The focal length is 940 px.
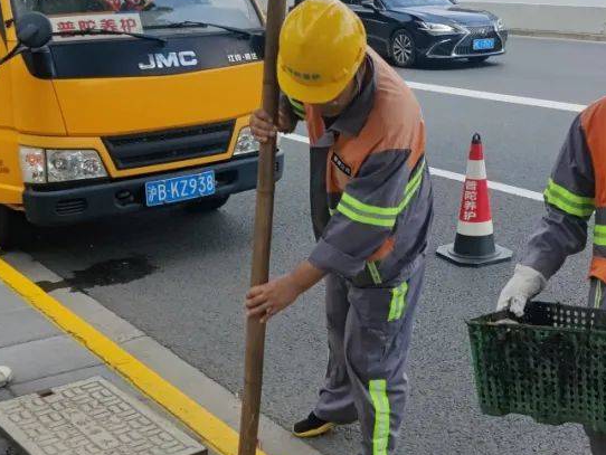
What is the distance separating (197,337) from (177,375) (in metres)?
0.49

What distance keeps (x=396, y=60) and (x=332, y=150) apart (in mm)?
13369

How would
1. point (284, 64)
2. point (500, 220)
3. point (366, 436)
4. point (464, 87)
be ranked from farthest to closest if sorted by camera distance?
point (464, 87) > point (500, 220) > point (366, 436) > point (284, 64)

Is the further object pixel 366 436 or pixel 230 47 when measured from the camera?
pixel 230 47

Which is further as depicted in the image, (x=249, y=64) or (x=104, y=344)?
(x=249, y=64)

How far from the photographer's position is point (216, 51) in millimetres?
6082

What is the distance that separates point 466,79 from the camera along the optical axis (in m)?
14.2

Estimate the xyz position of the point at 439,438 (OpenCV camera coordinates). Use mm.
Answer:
(566, 870, 3887)

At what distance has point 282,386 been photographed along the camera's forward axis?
14.6 feet

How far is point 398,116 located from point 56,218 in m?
3.26

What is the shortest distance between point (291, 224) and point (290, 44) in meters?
4.36

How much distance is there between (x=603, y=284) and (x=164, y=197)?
3.76 meters

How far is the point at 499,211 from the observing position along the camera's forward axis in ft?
23.4

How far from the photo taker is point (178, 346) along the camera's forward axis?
16.3ft

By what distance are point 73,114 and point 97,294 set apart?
1.10 metres

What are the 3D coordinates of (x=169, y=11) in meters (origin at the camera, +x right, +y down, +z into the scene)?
(-0.89, -1.43, 6.26)

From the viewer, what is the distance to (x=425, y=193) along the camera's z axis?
3.29m

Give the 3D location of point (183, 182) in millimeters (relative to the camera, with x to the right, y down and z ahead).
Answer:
(-750, -284, 5974)

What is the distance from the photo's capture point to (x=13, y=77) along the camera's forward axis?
559 cm

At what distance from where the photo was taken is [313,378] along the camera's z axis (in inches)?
177

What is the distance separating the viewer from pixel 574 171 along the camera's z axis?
102 inches

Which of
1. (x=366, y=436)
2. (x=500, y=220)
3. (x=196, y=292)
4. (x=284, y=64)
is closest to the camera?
(x=284, y=64)

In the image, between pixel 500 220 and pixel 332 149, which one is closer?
pixel 332 149
